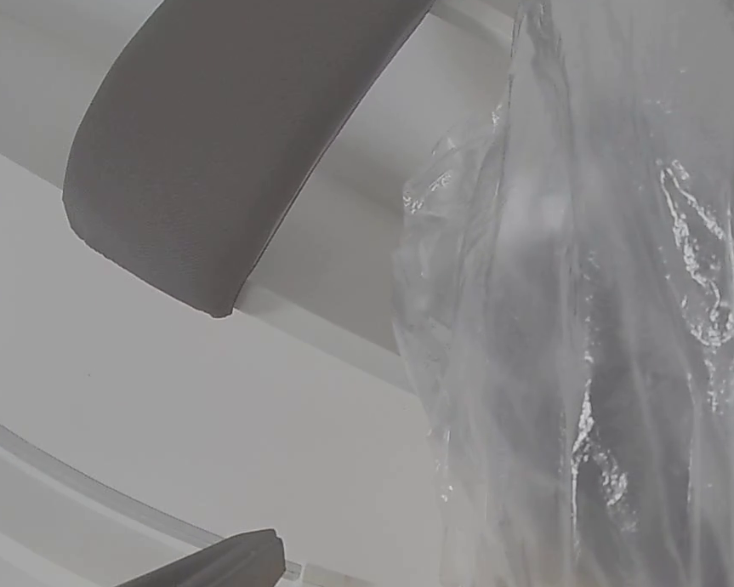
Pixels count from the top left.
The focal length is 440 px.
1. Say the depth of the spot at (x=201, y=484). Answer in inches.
I'd say 24.8 in.
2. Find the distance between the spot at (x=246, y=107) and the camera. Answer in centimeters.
Its depth is about 33.2 cm.
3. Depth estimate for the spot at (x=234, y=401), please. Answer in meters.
It's roughly 0.489 m from the lens.
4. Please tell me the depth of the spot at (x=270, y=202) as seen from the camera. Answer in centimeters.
Looks like 32.9 cm.
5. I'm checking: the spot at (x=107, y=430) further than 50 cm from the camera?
Yes.
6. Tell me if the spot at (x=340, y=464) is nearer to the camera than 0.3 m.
No.
